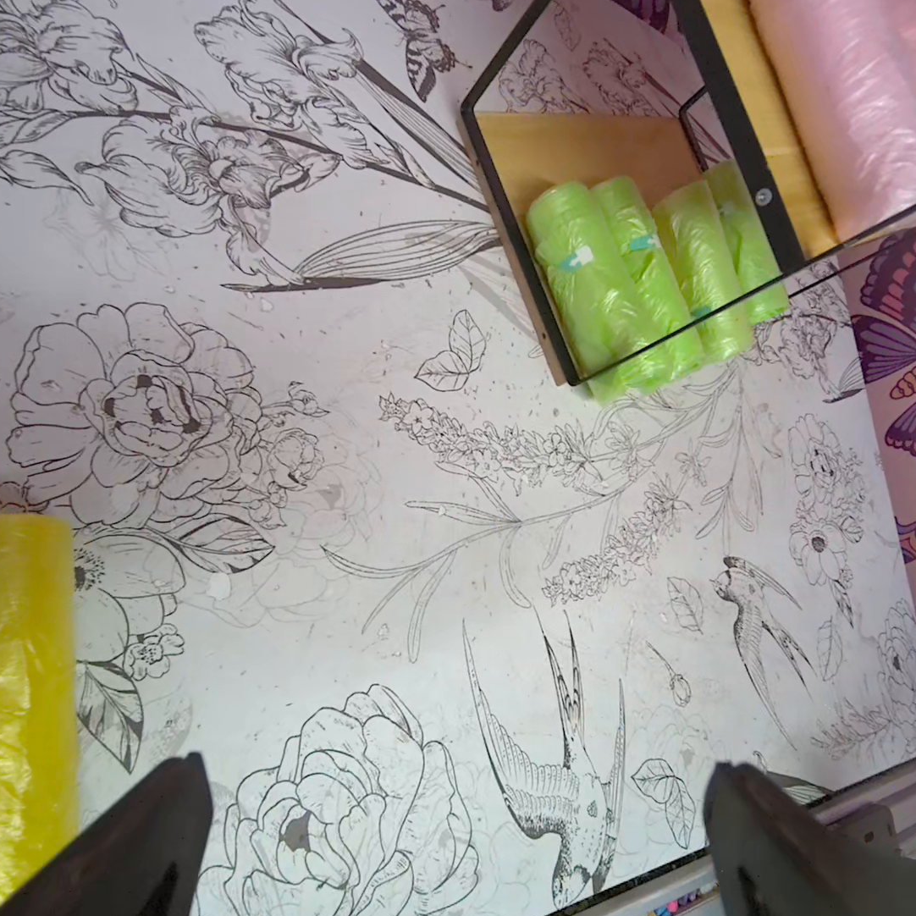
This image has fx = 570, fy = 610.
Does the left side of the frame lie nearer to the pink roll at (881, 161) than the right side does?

No.

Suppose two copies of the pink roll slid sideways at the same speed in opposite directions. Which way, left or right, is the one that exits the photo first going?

Right.

